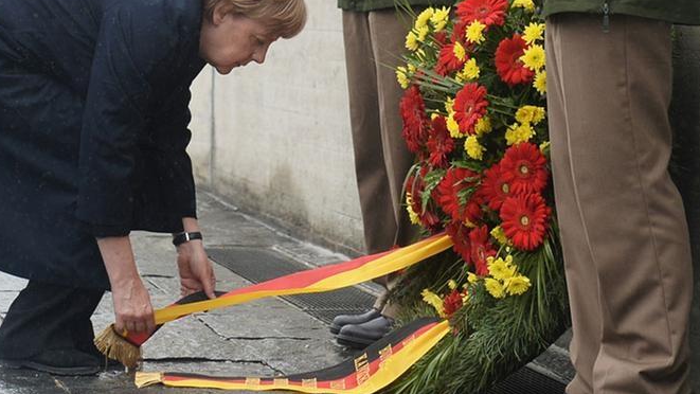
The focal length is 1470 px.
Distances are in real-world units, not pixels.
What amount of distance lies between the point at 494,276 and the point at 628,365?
1.59 feet

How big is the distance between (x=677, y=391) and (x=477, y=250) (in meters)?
0.72

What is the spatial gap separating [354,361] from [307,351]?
20.4 inches

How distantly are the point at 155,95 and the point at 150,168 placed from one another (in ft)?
1.42

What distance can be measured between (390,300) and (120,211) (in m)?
1.06

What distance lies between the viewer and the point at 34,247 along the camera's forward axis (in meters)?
4.20

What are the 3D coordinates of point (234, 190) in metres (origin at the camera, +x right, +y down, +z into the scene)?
(-0.66, -0.04, 8.44)

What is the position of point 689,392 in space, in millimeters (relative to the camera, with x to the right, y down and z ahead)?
(841, 483, 3651)

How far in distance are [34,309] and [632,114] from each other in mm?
1904

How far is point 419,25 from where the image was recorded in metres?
4.46

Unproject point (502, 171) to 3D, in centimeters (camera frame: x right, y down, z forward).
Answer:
(41, -7, 398)

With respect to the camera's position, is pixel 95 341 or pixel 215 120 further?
pixel 215 120

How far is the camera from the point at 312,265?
22.0ft

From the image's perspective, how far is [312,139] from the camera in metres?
7.26

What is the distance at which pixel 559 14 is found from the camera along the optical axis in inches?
143

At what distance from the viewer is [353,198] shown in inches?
266

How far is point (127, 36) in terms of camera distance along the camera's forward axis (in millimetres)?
3948

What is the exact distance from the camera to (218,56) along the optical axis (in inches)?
161

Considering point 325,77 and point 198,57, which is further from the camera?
point 325,77

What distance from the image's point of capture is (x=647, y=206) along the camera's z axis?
355cm

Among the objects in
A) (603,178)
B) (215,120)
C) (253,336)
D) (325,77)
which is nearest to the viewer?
(603,178)

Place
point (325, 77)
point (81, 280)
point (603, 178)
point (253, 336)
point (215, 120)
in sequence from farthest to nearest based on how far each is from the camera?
point (215, 120), point (325, 77), point (253, 336), point (81, 280), point (603, 178)

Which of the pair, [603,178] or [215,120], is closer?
[603,178]
